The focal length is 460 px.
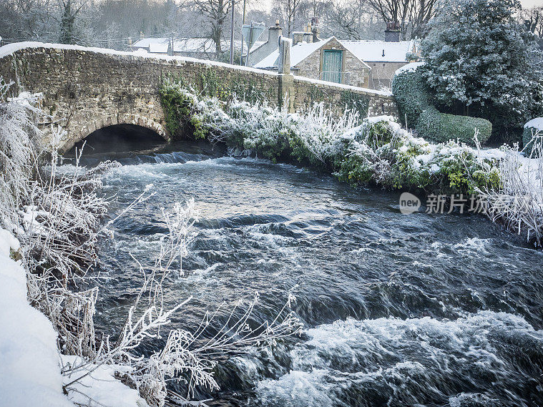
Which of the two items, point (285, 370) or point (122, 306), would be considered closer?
point (285, 370)

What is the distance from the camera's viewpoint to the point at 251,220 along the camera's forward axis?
7571 mm

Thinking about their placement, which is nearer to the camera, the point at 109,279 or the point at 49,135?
the point at 109,279

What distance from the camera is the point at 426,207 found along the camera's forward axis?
8.92 meters

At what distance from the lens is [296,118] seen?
12623mm

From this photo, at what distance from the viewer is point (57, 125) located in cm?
1139

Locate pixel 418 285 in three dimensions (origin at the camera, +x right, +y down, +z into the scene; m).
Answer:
(1.70, 0.94, 5.34)

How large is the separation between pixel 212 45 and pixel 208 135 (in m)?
16.5

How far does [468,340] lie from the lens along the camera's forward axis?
421cm

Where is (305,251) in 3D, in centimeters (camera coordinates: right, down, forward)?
(47, 66, 636)

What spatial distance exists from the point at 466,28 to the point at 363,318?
16379mm

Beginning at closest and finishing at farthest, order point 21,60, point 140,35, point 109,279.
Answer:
point 109,279 → point 21,60 → point 140,35

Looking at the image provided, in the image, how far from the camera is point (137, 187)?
31.1 feet

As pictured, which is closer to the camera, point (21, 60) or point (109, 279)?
point (109, 279)

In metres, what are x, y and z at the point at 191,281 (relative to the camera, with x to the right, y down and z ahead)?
(-0.89, 0.87, 5.13)

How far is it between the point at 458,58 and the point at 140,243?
16.0 metres

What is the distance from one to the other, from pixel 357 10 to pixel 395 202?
4218 cm

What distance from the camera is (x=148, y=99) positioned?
1358 centimetres

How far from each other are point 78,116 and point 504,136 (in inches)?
597

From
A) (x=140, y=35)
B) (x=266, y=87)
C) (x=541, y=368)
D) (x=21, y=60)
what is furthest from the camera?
(x=140, y=35)

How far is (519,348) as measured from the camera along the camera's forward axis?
4.12m

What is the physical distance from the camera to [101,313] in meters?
4.22

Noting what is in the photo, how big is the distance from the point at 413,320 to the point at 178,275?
258 centimetres
